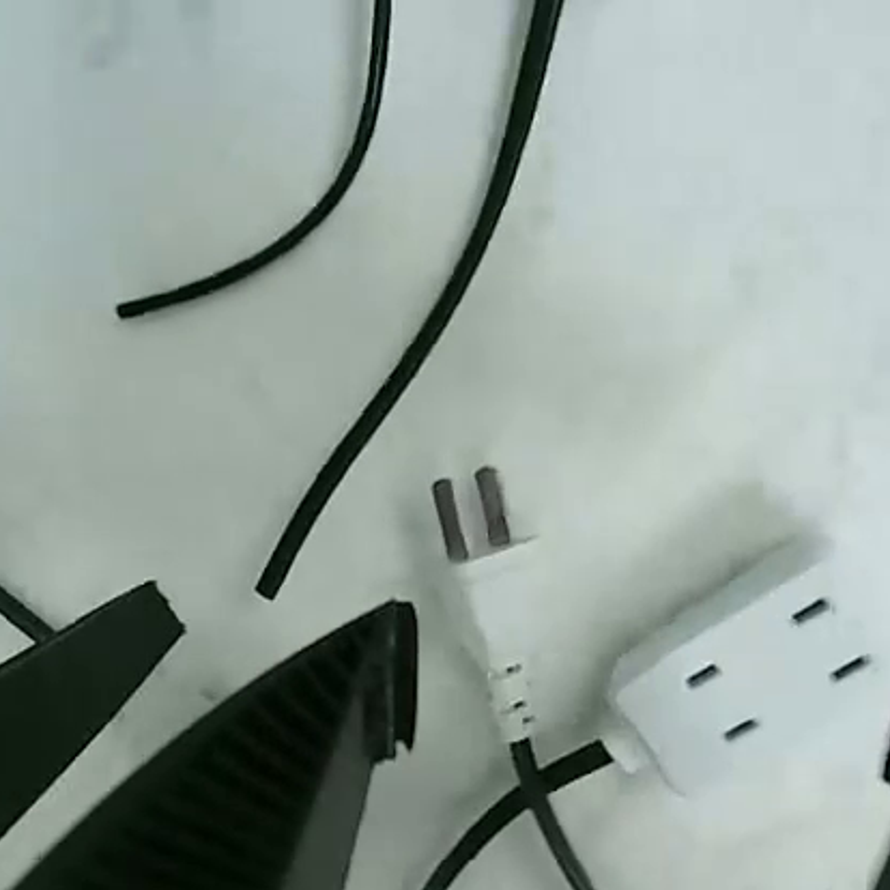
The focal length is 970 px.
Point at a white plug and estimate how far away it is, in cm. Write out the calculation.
Location: (723, 693)
Opposite edges: (620, 762), (845, 607)
Size in pixels = √((845 - 620)² + (762 - 607)²) = 273 px
Actual size ≈ 5.5 cm
Depth = focal length · actual size / size in pixels = 970 · 5.5 / 273 = 19.5 cm
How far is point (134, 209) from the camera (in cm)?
23.3
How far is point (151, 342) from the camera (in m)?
0.24
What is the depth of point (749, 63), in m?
0.19
